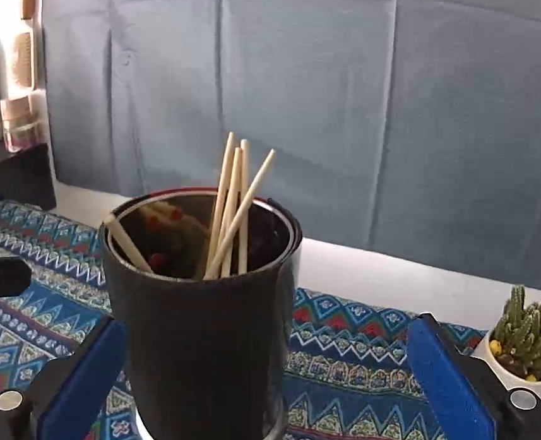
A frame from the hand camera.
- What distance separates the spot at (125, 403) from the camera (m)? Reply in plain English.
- Maybe 0.268 metres.
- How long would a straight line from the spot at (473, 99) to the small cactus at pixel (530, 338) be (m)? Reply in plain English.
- The distance is about 0.252 metres.
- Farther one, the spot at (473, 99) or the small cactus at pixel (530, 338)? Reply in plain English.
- The spot at (473, 99).
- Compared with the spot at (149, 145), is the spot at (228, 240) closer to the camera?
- yes
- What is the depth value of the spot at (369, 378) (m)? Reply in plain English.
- Estimated at 0.311 metres.
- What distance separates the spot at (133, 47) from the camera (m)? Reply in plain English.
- Approximately 0.490 metres.
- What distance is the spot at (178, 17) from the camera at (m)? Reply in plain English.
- The camera is 0.446 metres from the spot at (178, 17).
